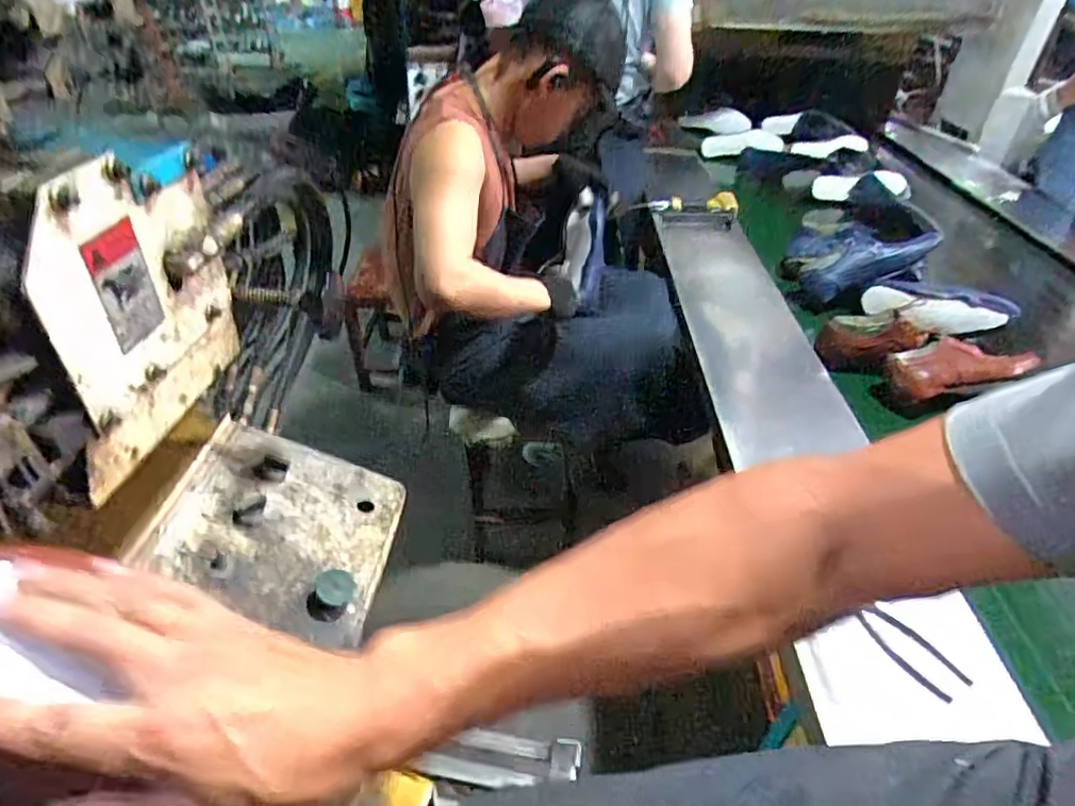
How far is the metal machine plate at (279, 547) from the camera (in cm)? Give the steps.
Opposite edges: (165, 498), (381, 583)
Physical size parallel to the image plane ≈ 25.2 cm
Size in the image = √((381 - 165)² + (583 - 498)²) = 232 px
Focal length ≈ 610 px
Distance from the camera = focal length · physical size / size in the image = 610 · 25.2 / 232 = 66.3 cm
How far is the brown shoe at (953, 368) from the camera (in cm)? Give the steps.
Opposite edges: (890, 388), (1035, 353)
Physical size parallel to the image plane ≈ 26.0 cm
Size in the image = √((1035 - 890)² + (388 - 353)²) = 149 px
Distance from the camera = focal length · physical size / size in the image = 610 · 26.0 / 149 = 106.4 cm
